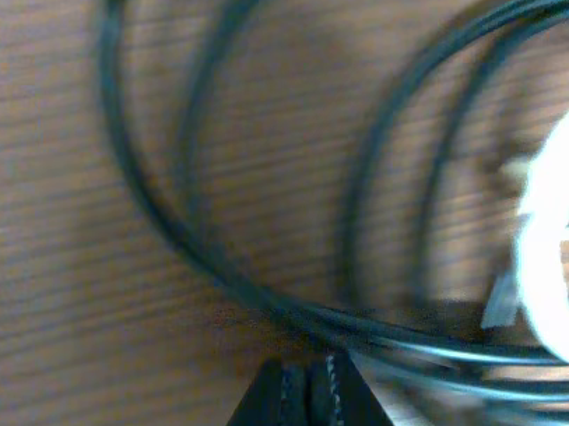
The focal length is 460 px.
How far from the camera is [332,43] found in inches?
4.04

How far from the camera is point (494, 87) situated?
0.349 feet

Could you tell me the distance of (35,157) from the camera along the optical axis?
95 mm

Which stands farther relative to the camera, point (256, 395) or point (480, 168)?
point (480, 168)

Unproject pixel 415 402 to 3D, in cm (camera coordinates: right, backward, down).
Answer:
(3.0, -10.2, 4.4)

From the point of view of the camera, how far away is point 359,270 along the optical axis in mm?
101

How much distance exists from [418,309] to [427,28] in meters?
0.065

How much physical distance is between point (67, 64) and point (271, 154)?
46 millimetres

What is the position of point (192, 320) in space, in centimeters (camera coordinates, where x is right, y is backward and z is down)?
(-2.0, -9.7, 2.3)

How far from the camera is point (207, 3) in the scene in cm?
10.0

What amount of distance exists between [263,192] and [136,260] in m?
0.030

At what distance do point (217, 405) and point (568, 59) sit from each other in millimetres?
117

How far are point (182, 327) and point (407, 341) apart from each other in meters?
0.049

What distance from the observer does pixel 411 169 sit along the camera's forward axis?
0.340 ft

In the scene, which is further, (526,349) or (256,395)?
(526,349)

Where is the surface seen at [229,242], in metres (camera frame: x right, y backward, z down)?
(-0.012, -0.099, 0.006)

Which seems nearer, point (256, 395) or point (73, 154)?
point (256, 395)

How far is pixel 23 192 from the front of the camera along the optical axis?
95 millimetres

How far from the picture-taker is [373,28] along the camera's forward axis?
104 millimetres

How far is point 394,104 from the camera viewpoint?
104 millimetres
